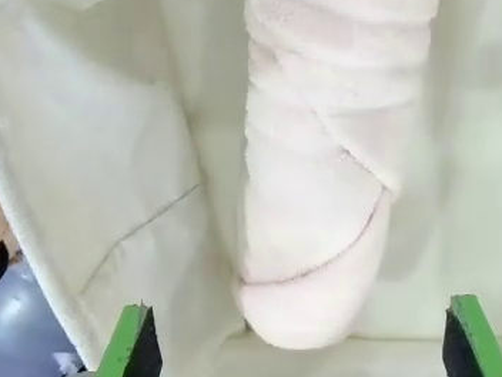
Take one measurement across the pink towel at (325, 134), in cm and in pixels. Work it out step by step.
Real size: about 7.1 cm
Opposite edges: (244, 126), (410, 143)
Size in the image = sqrt((410 - 244)^2 + (143 - 126)^2) = 167 px
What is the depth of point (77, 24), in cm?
18.5
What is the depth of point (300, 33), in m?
0.180
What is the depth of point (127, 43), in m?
0.221
